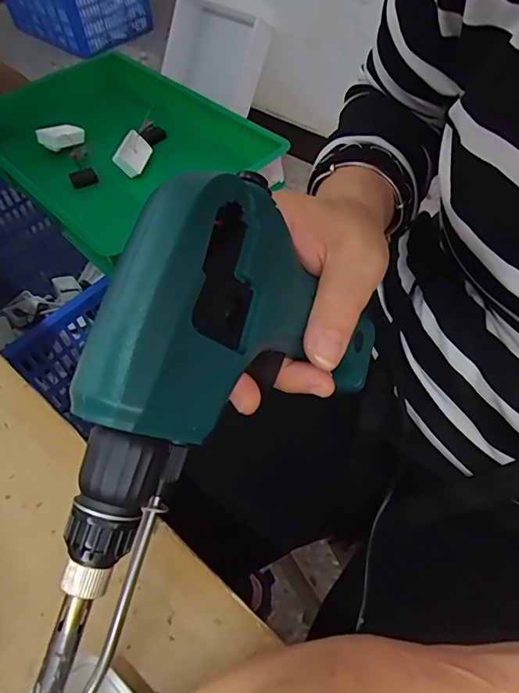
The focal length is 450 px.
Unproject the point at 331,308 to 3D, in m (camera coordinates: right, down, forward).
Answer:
(0.030, -0.015, 0.184)

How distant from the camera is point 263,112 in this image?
1.602 meters

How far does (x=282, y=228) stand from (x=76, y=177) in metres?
0.892

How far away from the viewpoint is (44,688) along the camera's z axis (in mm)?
121

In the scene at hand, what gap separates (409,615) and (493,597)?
61 millimetres

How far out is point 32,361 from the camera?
2.525ft

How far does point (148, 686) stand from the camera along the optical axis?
0.506 feet

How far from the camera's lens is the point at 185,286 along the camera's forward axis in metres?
0.126

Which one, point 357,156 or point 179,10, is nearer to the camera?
point 357,156

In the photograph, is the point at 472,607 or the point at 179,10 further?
the point at 179,10

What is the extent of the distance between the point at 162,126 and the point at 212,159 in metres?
0.262

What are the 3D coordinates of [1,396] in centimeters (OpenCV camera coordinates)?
(-12.8, 2.5, 22.3)

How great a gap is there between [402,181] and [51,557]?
0.277 m

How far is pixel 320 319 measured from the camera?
18.3 cm

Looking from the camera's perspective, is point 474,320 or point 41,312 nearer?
point 474,320

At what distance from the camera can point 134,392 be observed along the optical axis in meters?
0.117

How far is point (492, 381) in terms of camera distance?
30.3cm

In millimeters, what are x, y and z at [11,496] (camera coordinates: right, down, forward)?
(-107, 65, 195)

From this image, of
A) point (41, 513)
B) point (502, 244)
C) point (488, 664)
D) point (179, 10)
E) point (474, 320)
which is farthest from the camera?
point (179, 10)

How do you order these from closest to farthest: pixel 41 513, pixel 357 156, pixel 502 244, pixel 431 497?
pixel 41 513 → pixel 502 244 → pixel 357 156 → pixel 431 497

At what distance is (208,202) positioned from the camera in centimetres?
13.1

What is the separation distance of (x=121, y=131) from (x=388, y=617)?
4.102 feet

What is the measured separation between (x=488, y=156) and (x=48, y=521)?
260mm
